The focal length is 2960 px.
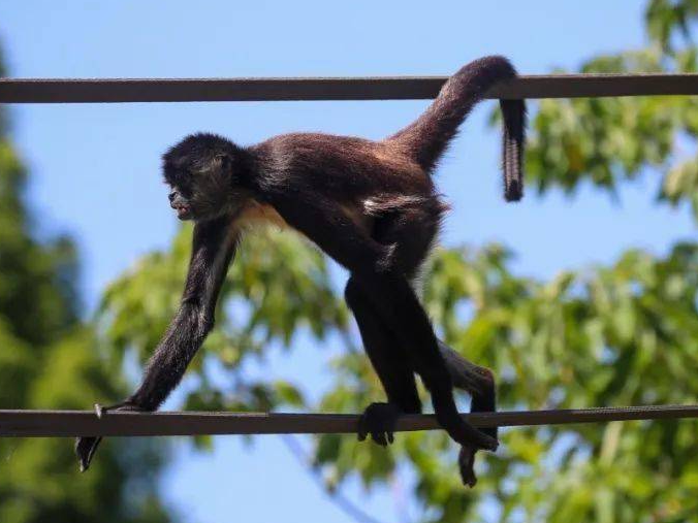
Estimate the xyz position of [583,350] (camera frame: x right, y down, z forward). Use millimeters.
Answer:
(1322, 500, 16641)

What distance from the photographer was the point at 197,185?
493 inches

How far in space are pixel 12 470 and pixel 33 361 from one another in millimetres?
3296

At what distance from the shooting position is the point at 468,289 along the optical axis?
17828 millimetres

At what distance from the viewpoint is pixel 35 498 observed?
1928 inches

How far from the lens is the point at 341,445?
17715 mm

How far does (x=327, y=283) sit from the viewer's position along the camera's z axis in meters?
18.4

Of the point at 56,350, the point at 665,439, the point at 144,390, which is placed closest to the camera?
the point at 144,390

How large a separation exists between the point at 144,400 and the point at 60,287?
1756 inches

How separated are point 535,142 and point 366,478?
242 centimetres

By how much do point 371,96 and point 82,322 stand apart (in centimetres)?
4494

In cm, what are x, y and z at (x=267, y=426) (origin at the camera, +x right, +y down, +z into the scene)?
(-24, 49, 884)

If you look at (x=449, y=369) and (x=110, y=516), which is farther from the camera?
(x=110, y=516)

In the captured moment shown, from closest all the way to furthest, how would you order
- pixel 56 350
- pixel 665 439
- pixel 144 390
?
pixel 144 390 → pixel 665 439 → pixel 56 350

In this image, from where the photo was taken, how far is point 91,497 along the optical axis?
5100 cm

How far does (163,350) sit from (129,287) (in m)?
5.84

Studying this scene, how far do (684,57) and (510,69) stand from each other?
636cm

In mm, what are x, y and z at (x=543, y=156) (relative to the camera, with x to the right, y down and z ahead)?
(1219, -660, 18521)

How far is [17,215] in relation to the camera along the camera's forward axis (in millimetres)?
55612

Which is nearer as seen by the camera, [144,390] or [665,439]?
[144,390]

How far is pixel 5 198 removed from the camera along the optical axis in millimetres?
55829

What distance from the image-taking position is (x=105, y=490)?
174 feet

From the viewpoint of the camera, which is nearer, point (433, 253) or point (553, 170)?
point (433, 253)
